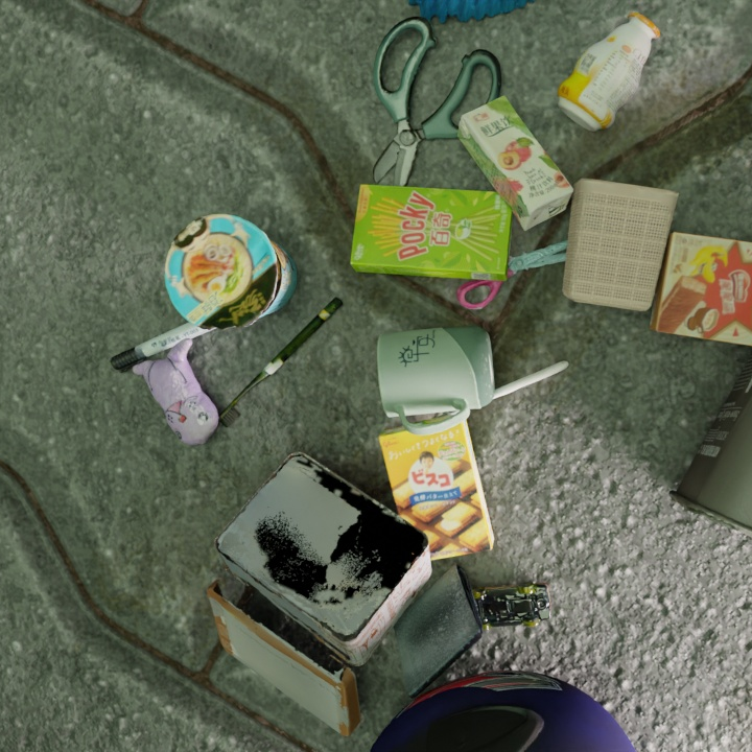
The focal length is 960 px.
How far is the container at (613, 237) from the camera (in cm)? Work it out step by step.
Opposite edges: (628, 184), (610, 307)
True size across the view ≈ 11.8 cm
Size in pixels = √((628 − 610)² + (307 − 184)²) = 124 px
Depth = focal length × true size / size in pixels = 960 × 11.8 / 124 = 91.4 cm
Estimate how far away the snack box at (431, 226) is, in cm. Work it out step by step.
Opposite edges: (353, 227), (510, 237)
True size across the view ≈ 15.6 cm
Size in pixels = √((510 − 353)² + (237 − 227)²) = 157 px
Depth = focal length × true size / size in pixels = 960 × 15.6 / 157 = 95.4 cm
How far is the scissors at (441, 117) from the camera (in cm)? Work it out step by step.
Opposite edges: (407, 18), (407, 184)
True size across the view ≈ 16.5 cm
Size in pixels = 184 − 18 = 166 px
Depth = focal length × true size / size in pixels = 960 × 16.5 / 166 = 95.4 cm
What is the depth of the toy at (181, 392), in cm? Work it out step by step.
Opposite edges: (159, 358), (205, 442)
True size across the view ≈ 10.0 cm
Size in pixels = √((205 − 159)² + (442 − 358)²) = 96 px
Depth = focal length × true size / size in pixels = 960 × 10.0 / 96 = 100.0 cm
